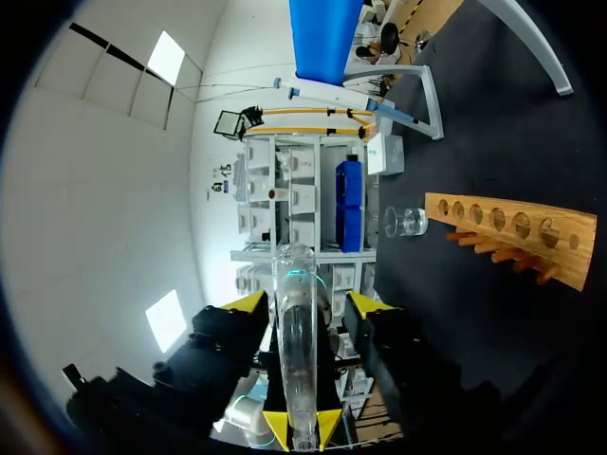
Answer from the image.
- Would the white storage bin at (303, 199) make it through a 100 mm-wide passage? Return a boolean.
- False
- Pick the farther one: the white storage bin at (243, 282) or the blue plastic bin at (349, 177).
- The white storage bin is further.
